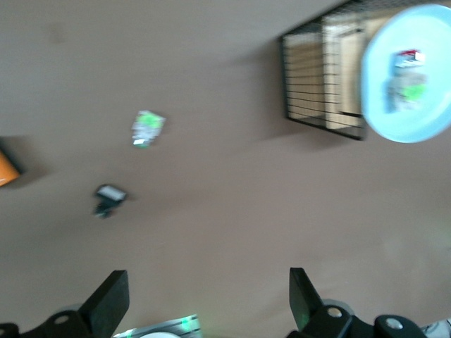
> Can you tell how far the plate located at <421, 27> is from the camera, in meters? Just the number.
0.375
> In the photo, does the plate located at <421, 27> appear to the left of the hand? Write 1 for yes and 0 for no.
0
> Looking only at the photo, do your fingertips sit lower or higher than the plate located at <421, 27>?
lower
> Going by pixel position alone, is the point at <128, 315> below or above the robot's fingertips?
below
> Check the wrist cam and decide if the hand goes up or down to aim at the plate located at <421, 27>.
up
